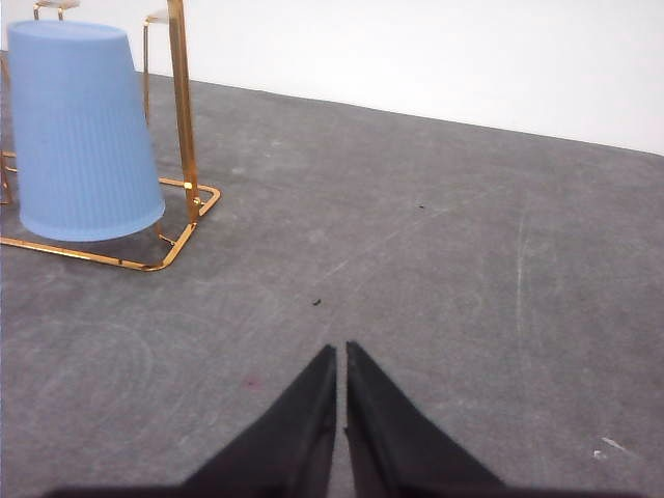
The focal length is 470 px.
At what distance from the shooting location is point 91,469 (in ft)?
0.670

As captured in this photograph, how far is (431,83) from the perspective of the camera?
653 millimetres

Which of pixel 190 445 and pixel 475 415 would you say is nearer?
pixel 190 445

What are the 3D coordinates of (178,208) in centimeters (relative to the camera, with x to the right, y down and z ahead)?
(-13.6, -3.3, 39.4)

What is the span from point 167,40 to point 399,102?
0.360 meters

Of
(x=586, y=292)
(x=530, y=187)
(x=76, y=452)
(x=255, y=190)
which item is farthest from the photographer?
(x=530, y=187)

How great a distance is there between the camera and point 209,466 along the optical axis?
0.232 ft

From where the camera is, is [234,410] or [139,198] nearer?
[234,410]

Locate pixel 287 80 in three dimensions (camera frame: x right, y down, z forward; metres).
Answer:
(-0.077, -0.243, 0.682)

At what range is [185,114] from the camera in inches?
12.53

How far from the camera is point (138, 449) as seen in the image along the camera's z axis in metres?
0.215

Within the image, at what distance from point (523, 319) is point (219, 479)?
0.296m

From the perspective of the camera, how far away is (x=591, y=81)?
2.036 feet

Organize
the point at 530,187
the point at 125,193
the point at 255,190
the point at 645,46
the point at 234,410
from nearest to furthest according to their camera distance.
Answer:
the point at 234,410
the point at 125,193
the point at 255,190
the point at 530,187
the point at 645,46

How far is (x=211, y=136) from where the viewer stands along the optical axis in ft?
1.743

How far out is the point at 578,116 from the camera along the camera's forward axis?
0.646 meters

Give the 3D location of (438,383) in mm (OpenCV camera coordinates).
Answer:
(56, 78, 269)

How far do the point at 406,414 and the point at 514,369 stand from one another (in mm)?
224

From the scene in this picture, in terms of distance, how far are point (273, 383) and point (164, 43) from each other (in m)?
0.637

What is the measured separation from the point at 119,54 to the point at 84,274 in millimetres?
144

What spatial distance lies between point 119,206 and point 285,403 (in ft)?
0.736

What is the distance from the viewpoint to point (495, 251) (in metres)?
0.396

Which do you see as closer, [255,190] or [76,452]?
[76,452]
